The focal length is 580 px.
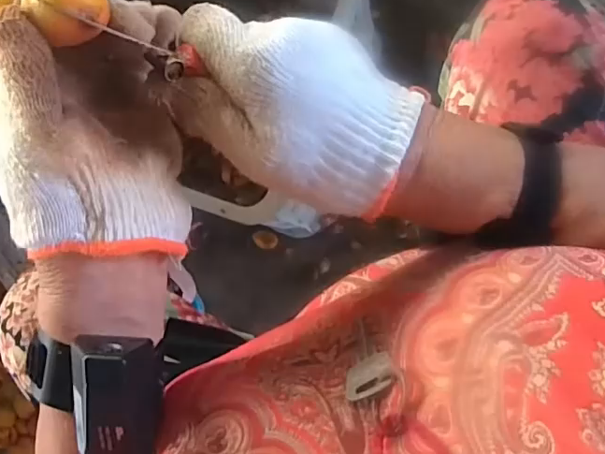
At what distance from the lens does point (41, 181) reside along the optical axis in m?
0.210

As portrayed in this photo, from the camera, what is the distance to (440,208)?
0.249 metres

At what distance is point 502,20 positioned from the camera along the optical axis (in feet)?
1.191

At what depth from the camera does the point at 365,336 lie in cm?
27.7

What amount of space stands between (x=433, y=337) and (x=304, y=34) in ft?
0.464

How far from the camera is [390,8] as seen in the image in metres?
0.922

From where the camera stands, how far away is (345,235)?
84.4 cm

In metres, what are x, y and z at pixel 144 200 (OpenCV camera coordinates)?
(-0.067, -0.010, 0.238)

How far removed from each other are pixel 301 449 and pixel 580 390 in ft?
0.364

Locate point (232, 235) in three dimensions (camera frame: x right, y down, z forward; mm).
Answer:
(-109, 13, 894)

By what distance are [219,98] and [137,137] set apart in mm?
47

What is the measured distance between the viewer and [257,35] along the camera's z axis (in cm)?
23.5

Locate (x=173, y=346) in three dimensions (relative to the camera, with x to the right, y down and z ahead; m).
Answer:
(-0.105, 0.101, 0.460)

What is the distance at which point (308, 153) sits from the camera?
0.240 metres

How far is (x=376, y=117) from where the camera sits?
245 millimetres
